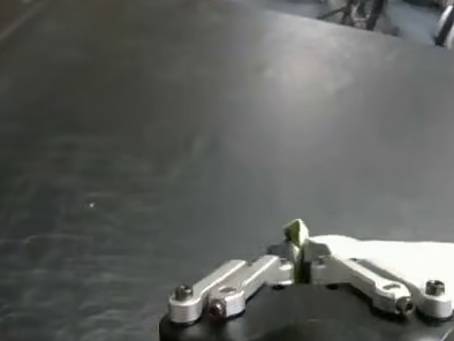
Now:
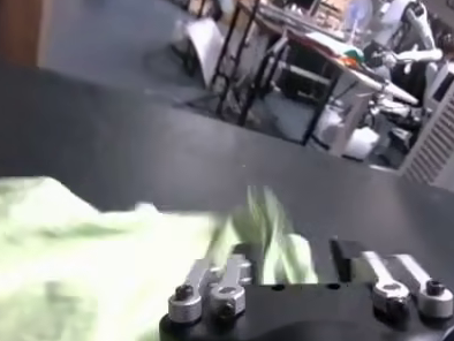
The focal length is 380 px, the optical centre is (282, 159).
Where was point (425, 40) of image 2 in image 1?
out of view
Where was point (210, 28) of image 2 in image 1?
out of view
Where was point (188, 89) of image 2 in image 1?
[305, 6]
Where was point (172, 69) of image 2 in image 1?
out of view
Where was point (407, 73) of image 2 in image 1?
out of view
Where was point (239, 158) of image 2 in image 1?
out of view
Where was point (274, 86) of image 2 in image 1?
out of view
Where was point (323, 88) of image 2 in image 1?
out of view
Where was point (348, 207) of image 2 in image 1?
out of view
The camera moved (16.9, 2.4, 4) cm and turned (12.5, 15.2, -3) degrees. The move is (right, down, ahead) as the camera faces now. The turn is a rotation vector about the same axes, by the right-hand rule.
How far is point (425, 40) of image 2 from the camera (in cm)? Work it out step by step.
Match in image 1: out of view, so can't triangulate
Estimated depth ≈ 264.0 cm
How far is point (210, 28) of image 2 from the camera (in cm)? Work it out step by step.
Match in image 1: out of view, so can't triangulate
Estimated depth ≈ 327.6 cm
